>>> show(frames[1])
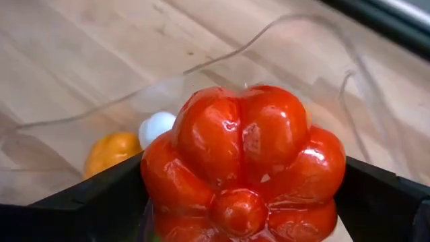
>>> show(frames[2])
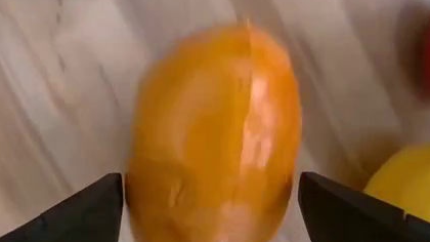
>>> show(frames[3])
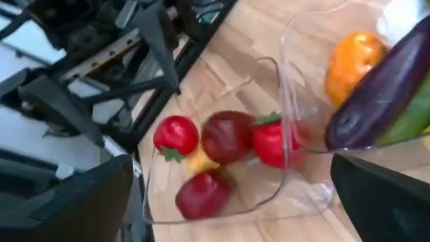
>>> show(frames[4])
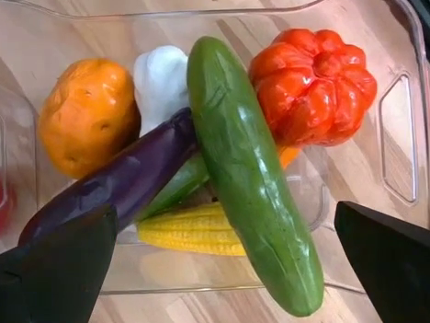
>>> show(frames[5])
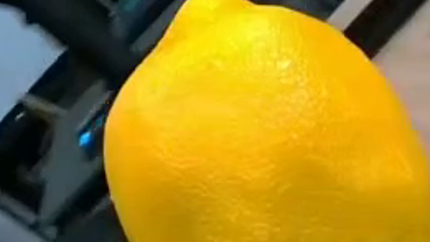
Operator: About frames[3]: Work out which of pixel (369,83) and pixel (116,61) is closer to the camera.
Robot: Pixel (369,83).
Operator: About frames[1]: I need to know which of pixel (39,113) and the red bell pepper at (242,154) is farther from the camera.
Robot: Pixel (39,113).
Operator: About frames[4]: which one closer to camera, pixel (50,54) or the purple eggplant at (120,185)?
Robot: The purple eggplant at (120,185).
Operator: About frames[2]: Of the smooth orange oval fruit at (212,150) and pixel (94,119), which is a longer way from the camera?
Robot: Pixel (94,119).
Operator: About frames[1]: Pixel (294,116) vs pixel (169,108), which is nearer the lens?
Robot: Pixel (294,116).
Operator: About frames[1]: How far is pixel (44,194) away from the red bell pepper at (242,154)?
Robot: About 0.296 m.
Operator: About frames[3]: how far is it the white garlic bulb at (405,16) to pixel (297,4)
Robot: About 0.246 m.
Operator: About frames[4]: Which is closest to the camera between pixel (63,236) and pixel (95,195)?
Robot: Pixel (63,236).
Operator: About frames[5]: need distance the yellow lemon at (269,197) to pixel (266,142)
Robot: About 0.007 m.
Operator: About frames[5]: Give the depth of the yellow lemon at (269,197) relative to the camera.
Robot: About 0.070 m.
